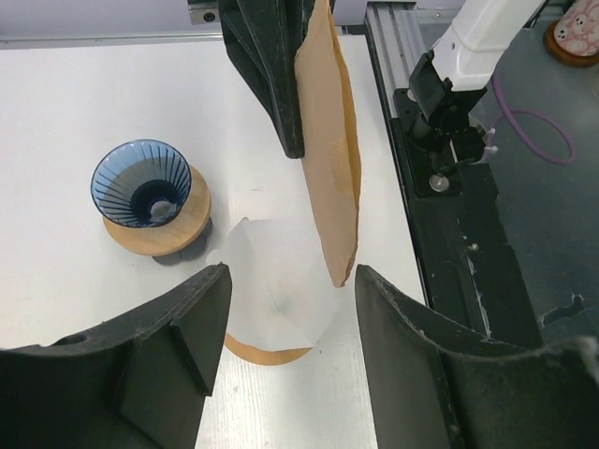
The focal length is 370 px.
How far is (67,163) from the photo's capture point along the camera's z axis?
53.1cm

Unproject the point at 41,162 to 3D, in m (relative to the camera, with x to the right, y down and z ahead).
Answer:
(-0.383, -0.096, 0.529)

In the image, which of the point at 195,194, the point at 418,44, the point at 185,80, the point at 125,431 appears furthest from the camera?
the point at 418,44

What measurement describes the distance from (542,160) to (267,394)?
1.754ft

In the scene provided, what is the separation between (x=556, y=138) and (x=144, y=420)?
2.303 ft

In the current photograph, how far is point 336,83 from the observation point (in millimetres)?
104

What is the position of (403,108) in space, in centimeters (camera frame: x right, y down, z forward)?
(16.1, -19.2, 58.6)

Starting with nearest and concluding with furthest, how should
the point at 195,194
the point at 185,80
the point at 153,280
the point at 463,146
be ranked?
the point at 195,194
the point at 153,280
the point at 463,146
the point at 185,80

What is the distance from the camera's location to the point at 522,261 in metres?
0.505

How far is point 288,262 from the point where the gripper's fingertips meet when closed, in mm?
147

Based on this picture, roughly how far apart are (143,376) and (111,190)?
35.1 centimetres

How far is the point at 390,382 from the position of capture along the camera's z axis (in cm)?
8.5

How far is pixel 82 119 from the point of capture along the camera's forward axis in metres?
0.561

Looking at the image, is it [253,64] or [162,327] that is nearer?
[162,327]

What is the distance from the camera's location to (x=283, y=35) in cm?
15.4

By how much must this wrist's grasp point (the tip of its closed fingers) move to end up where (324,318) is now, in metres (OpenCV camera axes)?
(0.020, 0.053, 0.129)

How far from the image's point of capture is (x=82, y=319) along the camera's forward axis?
450mm

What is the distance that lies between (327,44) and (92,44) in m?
0.712

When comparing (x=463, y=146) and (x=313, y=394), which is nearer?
(x=313, y=394)

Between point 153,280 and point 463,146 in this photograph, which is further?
point 463,146

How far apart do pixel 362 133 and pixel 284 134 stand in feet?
1.394

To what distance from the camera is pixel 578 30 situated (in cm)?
60.9

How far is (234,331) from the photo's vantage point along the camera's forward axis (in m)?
0.274

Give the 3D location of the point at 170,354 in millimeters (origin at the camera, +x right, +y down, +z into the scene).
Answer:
(-31, 29, 85)

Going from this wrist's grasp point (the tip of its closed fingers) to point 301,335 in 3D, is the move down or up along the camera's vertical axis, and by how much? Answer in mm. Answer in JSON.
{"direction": "down", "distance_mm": 65}

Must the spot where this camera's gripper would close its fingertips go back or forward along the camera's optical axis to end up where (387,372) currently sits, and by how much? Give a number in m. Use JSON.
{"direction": "back", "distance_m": 0.060}

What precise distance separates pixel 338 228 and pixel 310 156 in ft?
0.140
